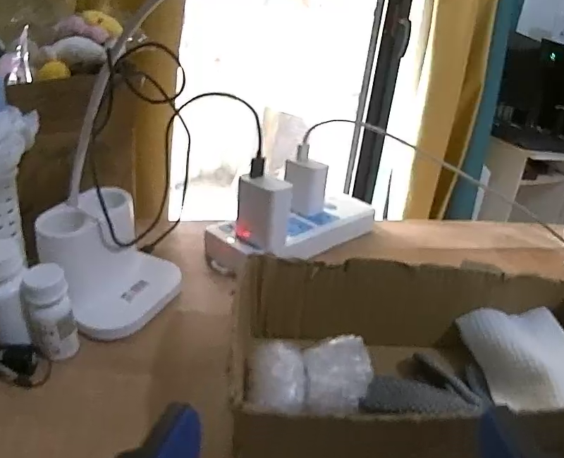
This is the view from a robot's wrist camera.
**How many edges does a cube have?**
Twelve edges

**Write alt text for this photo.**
An open cardboard box on a wooden table beside a white power strip and a white lamp base.

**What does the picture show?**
A tabletop near a bright window holds a cardboard box with cloths and bubble-wrapped items, plus chargers plugged into a power strip, a white lamp base and white bottles.

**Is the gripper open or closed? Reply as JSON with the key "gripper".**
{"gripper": "open"}

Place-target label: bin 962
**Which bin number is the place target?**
The place target is bin 962.

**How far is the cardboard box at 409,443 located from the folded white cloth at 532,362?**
0.121 meters

